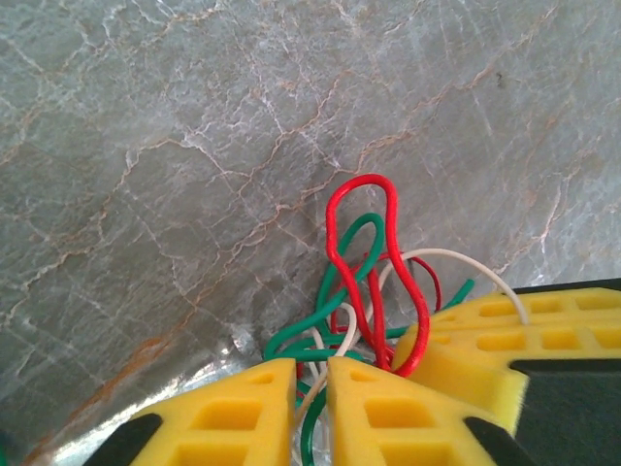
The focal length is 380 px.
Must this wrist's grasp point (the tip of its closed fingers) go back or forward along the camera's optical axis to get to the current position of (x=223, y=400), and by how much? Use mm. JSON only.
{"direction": "back", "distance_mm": 22}

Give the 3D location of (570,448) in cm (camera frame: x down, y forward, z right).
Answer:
(4.4, 7.8, 5.4)

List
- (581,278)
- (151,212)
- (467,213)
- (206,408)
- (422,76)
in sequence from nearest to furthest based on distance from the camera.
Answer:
(206,408), (151,212), (422,76), (467,213), (581,278)

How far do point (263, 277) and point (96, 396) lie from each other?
0.174ft

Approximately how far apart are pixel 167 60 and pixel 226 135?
0.077 ft

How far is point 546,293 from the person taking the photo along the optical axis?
0.115 m

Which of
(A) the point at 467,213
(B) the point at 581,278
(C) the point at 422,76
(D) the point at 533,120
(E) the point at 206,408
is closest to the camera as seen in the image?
(E) the point at 206,408

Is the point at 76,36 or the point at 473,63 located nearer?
the point at 76,36

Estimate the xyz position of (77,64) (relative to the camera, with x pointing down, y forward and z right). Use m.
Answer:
(-0.039, 0.087, -0.052)

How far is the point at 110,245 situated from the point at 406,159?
10.6 centimetres

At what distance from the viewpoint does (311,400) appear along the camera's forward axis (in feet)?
0.323

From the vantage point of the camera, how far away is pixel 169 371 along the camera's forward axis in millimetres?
104

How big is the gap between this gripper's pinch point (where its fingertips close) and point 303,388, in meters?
0.028

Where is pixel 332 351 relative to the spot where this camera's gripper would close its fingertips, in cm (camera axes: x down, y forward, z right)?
(-0.2, 1.2, 0.6)

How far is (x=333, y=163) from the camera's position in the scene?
0.419 feet

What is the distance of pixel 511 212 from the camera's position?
0.619 feet

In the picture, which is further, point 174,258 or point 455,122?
point 455,122

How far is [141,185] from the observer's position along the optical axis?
96mm

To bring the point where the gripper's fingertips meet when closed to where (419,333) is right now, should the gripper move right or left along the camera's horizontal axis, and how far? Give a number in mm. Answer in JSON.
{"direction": "right", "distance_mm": 30}

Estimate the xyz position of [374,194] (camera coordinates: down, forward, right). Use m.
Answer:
(-0.014, 0.139, 0.025)

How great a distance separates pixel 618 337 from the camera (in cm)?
8.8

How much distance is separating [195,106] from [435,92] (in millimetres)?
98

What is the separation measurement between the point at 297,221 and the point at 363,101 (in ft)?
0.161

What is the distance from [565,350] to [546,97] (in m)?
0.162

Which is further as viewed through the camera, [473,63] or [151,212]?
[473,63]

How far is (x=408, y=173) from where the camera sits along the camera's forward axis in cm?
14.7

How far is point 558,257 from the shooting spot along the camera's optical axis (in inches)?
8.63
